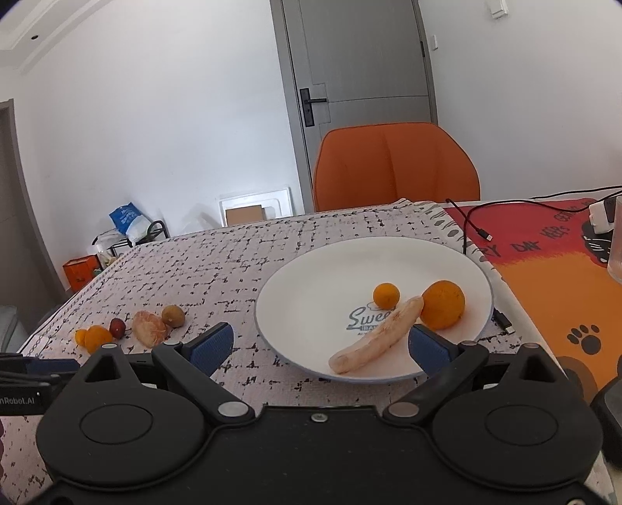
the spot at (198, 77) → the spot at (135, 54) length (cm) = 59
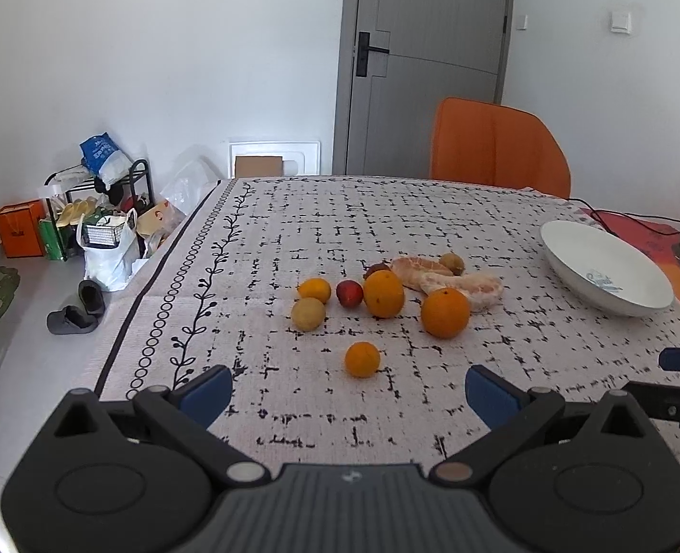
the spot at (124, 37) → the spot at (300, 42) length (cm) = 94
